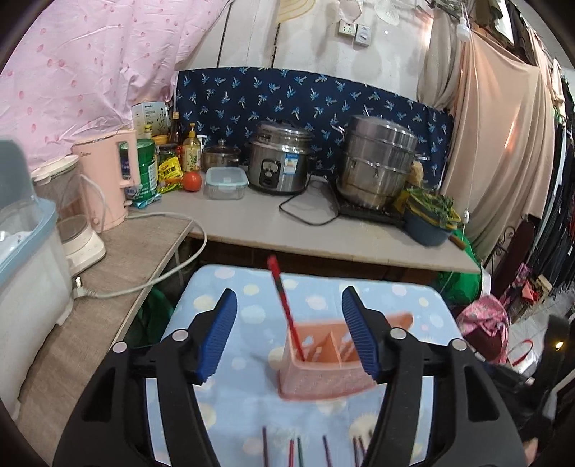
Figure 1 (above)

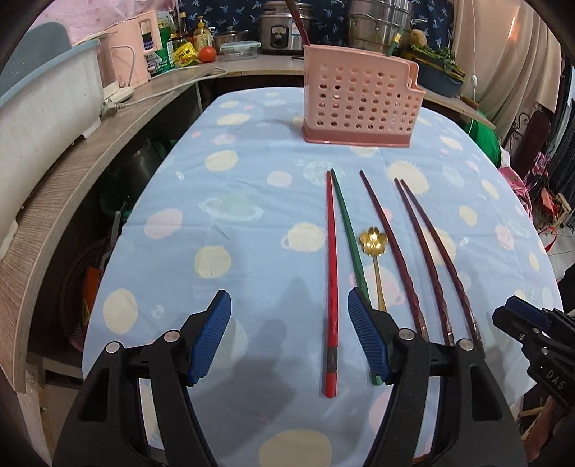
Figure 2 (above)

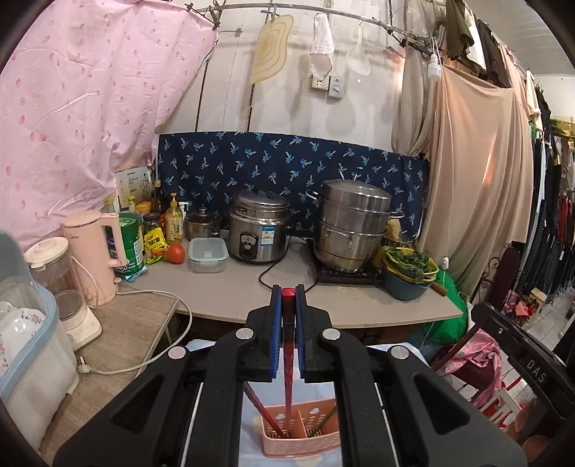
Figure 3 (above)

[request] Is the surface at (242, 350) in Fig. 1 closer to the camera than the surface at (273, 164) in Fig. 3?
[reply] Yep.
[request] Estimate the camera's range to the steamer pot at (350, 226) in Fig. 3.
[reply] 74.5 centimeters.
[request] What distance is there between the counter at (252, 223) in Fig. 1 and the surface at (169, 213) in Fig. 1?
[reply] 24.7 centimeters.
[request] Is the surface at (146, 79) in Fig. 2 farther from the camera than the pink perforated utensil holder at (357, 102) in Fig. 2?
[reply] Yep.
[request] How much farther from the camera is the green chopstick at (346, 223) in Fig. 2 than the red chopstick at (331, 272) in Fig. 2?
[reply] 3.1 centimeters.
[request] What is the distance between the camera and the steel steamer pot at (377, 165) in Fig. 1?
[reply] 66.8 centimeters.
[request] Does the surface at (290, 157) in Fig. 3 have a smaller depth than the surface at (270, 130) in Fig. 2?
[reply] Nope.
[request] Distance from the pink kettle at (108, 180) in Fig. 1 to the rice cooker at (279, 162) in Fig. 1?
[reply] 56.0 centimeters.
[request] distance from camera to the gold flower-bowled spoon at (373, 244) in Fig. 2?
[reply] 19.7 centimeters.
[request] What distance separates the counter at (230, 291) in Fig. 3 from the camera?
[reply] 69.0 centimeters.
